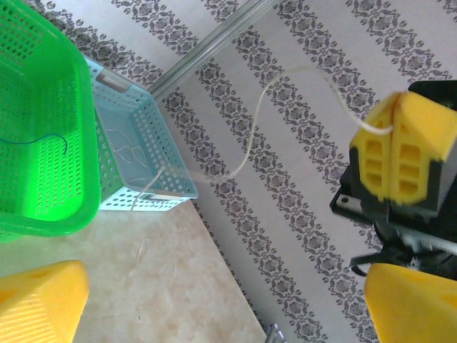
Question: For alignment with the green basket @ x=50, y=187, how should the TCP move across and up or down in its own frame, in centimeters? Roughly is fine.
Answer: Shift 22 cm left and 10 cm down.

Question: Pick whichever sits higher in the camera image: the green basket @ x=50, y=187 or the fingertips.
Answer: The green basket @ x=50, y=187 is higher in the camera image.

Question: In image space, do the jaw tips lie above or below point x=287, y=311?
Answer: In the shot, the jaw tips are above point x=287, y=311.

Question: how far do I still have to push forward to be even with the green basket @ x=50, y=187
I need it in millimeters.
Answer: 235 mm.

